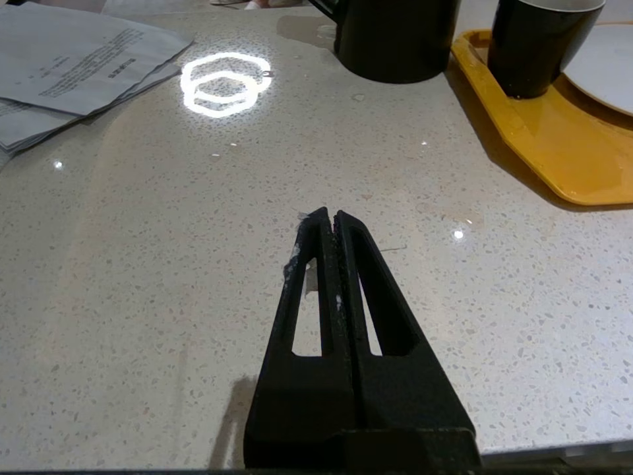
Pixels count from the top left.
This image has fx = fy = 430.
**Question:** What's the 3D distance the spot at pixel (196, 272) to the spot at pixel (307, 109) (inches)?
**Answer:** 9.0 in

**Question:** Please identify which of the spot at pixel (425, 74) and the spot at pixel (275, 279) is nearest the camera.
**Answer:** The spot at pixel (275, 279)

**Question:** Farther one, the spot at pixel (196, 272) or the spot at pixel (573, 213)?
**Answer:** The spot at pixel (573, 213)

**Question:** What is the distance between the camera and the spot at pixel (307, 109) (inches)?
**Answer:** 18.2 in

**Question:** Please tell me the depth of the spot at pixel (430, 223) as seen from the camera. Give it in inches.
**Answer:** 14.4 in

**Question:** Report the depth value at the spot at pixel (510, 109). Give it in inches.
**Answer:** 16.6 in

